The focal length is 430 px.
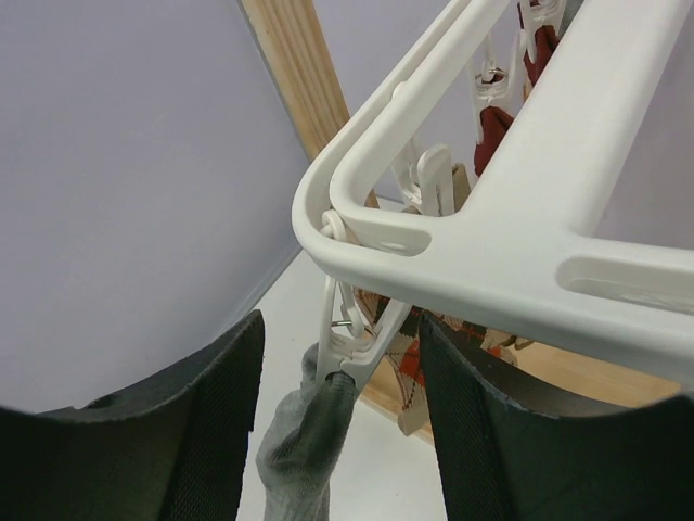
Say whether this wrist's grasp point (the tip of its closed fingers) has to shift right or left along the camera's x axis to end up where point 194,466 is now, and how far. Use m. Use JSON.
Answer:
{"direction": "left", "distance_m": 0.026}

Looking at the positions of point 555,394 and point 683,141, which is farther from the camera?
point 683,141

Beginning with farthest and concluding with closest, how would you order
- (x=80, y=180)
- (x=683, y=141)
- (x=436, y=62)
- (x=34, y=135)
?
(x=80, y=180)
(x=34, y=135)
(x=683, y=141)
(x=436, y=62)

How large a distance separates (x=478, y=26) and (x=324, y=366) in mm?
137

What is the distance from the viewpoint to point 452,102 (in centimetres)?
56.9

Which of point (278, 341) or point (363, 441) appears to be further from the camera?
point (278, 341)

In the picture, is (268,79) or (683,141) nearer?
(683,141)

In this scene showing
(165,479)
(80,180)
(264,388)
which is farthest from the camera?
(264,388)

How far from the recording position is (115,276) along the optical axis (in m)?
0.59

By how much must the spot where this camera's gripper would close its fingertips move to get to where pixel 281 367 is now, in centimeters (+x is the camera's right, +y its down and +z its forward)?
(-9.3, 13.7, 48.4)

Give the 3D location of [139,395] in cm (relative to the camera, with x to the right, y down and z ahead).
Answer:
(-3.9, 2.5, 7.9)

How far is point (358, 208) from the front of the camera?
12.0cm

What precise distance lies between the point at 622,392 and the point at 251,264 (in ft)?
1.96

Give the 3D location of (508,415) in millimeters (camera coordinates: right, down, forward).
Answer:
(26, 25, 68)

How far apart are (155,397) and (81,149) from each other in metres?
0.55

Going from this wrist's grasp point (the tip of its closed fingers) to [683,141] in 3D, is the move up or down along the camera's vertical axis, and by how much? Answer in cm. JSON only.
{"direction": "up", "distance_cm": 14.6}

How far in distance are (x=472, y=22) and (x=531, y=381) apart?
0.435 feet

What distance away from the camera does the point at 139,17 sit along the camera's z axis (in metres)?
0.52

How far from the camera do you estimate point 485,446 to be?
0.259 feet

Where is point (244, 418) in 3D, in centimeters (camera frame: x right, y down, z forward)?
(-2.8, 4.3, 11.6)

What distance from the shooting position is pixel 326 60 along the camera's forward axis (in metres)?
0.33

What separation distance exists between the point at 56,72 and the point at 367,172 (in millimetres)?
508

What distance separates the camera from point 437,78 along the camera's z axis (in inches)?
5.79

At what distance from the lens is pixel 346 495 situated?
49.5 cm

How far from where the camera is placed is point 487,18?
160 mm

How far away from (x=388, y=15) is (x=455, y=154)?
213 millimetres

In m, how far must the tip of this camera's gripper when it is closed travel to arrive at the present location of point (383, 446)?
0.43
